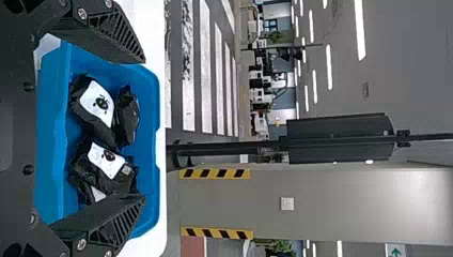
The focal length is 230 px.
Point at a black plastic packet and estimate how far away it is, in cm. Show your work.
Pixel: (92, 104)
Edges: (85, 122), (111, 99)
Apparent size = √((111 - 85)² + (122 - 99)²) = 35 px
True size ≈ 5.9 cm
Depth = focal length × true size / apparent size = 230 × 5.9 / 35 = 38.8 cm
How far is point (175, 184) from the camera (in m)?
2.474
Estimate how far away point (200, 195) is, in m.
2.524
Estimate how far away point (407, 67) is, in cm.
289.8
